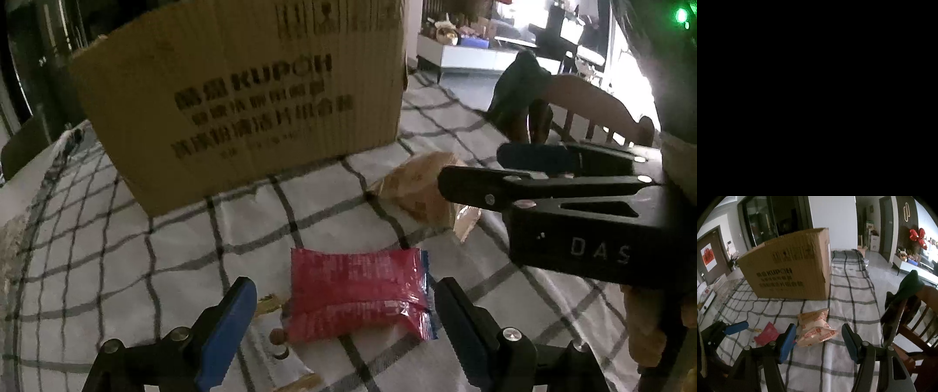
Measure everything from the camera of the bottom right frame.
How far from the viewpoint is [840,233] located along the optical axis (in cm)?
98.6

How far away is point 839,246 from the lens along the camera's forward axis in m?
1.127

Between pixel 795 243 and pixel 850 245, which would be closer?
pixel 795 243

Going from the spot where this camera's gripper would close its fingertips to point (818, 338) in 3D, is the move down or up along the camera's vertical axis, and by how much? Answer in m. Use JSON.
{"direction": "down", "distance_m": 0.022}

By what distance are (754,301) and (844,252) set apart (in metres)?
0.464

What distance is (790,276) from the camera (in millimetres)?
177

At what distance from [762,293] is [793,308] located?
118 millimetres

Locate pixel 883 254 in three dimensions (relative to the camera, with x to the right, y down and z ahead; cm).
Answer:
(205.5, -143.7, 217.2)

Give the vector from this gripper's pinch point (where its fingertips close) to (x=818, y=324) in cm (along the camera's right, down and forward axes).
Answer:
(-0.1, 0.0, 0.9)

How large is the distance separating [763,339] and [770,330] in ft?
0.078

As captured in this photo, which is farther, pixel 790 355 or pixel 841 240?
pixel 841 240

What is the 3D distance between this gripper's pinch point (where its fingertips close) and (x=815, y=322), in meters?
0.011

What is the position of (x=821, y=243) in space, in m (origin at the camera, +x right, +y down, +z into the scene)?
(0.003, -0.088, 0.127)

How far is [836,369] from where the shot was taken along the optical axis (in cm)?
11.4

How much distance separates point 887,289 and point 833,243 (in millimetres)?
1097

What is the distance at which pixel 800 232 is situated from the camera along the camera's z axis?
0.220m

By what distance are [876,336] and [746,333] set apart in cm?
29.0

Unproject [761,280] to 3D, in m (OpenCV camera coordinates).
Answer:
(-0.141, -0.048, 0.196)

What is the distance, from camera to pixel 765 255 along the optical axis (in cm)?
14.2

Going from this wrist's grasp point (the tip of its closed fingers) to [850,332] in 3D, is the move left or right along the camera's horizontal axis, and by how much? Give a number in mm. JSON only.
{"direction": "right", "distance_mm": 32}

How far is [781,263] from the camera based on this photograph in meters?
0.154

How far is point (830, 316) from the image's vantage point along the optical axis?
18.6 cm

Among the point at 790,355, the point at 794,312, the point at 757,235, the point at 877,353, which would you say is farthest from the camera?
the point at 757,235

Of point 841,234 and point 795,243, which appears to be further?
point 841,234

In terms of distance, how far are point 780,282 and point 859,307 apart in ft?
0.599

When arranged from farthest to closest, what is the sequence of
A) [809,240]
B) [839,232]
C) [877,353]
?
1. [839,232]
2. [809,240]
3. [877,353]

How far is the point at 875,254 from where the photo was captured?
228.7 centimetres
